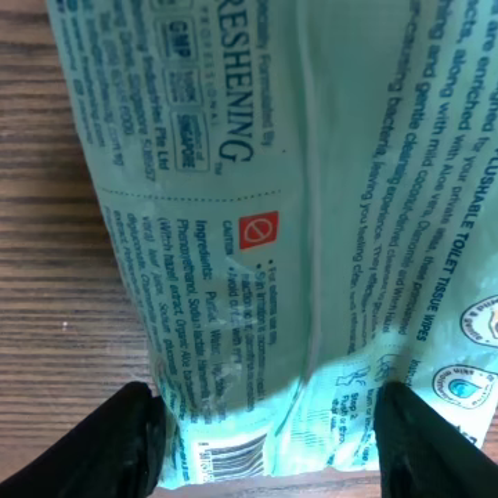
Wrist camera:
Per the end effector's camera, does it need to go up or down to point at the green packet? To line up on the green packet, the camera view shows the gripper should go up.
I want to know how far the green packet is from the camera. Along the camera's viewing axis, the green packet is 2.3 inches out.
